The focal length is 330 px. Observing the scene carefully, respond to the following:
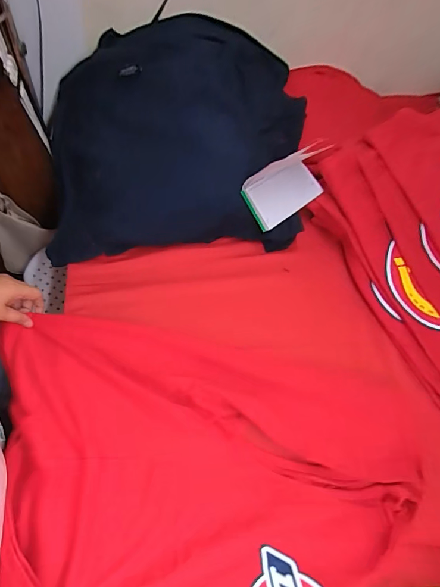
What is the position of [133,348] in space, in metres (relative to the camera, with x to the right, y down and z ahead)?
(-0.151, 0.100, 0.536)

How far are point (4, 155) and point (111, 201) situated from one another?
0.31 meters

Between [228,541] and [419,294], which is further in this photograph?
[419,294]

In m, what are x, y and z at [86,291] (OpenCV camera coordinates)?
(-0.250, 0.004, 0.589)

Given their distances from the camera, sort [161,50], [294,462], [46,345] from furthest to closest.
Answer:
1. [161,50]
2. [46,345]
3. [294,462]

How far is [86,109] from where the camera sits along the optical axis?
67.2cm

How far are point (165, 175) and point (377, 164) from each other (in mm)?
369

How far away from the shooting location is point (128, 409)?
0.47 m

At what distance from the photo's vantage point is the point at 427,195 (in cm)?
68.7

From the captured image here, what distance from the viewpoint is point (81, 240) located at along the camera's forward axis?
0.63 m

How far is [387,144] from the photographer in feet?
2.37

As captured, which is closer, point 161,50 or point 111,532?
point 111,532

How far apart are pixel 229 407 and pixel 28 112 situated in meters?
0.66

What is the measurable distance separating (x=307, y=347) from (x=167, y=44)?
57.9 cm

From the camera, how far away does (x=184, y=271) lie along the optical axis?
0.63 m

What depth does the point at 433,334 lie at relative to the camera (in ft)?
2.00

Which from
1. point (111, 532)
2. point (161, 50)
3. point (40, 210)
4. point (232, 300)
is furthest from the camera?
point (40, 210)

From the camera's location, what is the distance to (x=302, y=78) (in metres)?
0.84

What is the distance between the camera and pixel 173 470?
440mm

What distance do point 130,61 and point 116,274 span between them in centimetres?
35.4

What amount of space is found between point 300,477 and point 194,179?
0.52 metres

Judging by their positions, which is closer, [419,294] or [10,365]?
[10,365]

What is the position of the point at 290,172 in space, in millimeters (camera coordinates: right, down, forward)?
(105, -186, 683)
